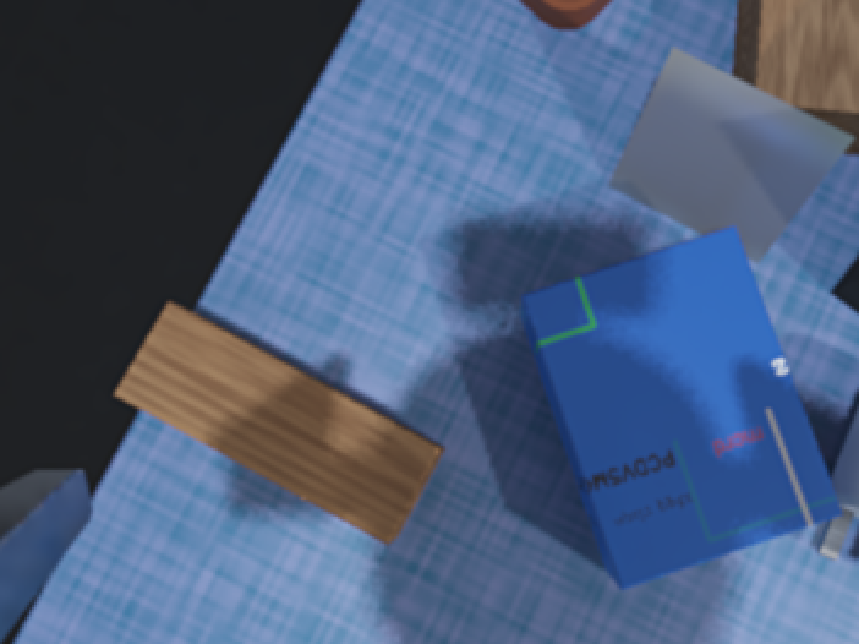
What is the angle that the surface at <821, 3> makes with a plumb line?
90 degrees
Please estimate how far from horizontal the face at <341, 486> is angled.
0 degrees
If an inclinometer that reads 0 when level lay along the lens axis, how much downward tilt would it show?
79 degrees
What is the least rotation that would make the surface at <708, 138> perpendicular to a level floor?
30 degrees
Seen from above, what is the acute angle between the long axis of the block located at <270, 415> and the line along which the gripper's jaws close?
29 degrees
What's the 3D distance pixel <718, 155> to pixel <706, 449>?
4 inches
